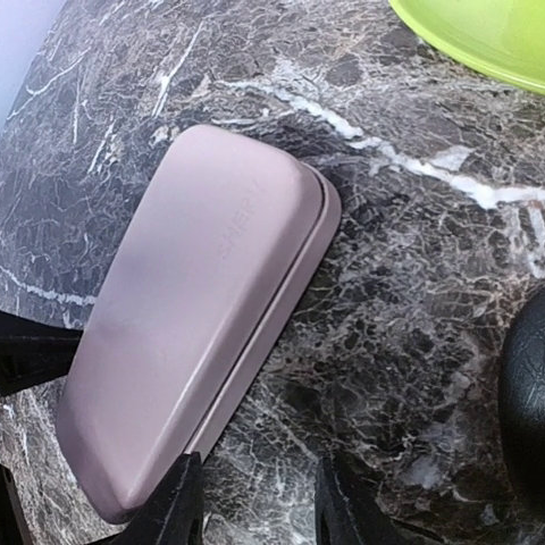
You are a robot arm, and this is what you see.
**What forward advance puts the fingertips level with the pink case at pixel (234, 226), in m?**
0.048 meters

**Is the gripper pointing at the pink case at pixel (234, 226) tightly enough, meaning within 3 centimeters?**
nope

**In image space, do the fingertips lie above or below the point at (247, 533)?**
above

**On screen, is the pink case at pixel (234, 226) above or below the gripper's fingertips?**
above

